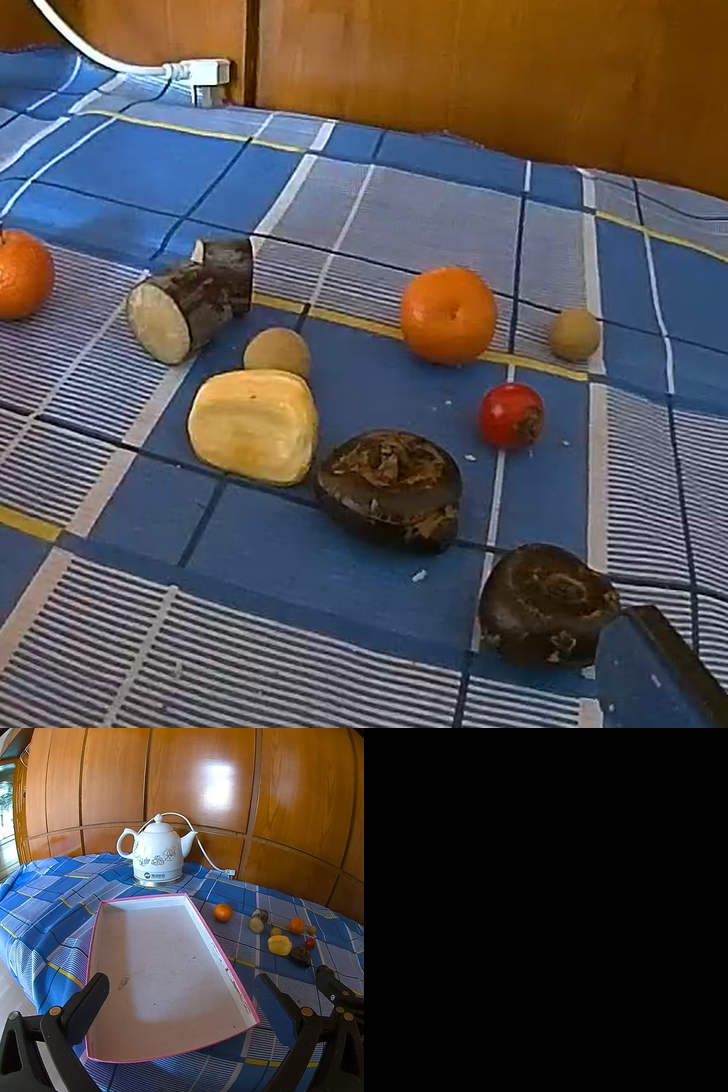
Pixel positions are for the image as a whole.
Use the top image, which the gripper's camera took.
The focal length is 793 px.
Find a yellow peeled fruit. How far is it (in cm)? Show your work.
Location: (254, 427)
Opposite edges: (187, 427), (318, 427)
Size in pixels = 318 - 187 = 131 px
Physical size ≈ 4.8 cm
Depth = focal length * physical size / size in pixels = 793 * 4.8 / 131 = 29.1 cm
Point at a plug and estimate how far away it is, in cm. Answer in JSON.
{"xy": [206, 73], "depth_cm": 52.9}
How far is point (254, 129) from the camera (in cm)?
50.5
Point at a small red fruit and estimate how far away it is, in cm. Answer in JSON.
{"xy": [509, 413], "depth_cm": 29.0}
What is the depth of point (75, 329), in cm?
33.7
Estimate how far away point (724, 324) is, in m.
0.37
